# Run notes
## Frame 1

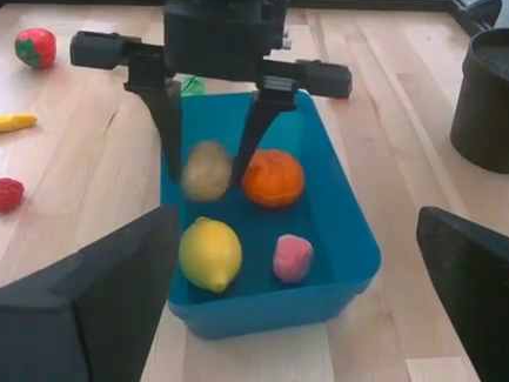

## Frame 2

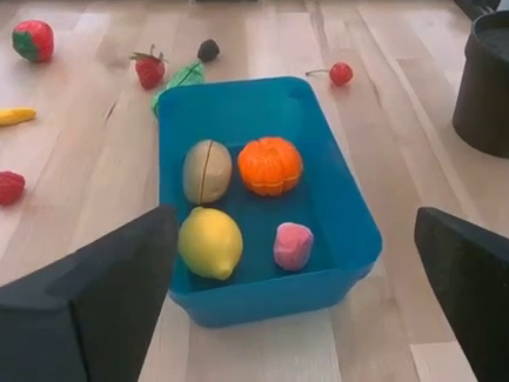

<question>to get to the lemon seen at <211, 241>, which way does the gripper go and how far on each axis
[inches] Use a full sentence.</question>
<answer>In gripper coordinates, the offset from the fingertips to the lemon seen at <211, 241> is 1.7 in left, 2.9 in down and 4.7 in forward.</answer>
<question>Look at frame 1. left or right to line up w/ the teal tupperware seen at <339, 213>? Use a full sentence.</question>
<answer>The teal tupperware seen at <339, 213> is positioned to the gripper's right.</answer>
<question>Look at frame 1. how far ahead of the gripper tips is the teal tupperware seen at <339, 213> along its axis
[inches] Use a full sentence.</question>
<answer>Moving straight along its axis, the tool tip reaches the level of the teal tupperware seen at <339, 213> after 6.0 in.</answer>
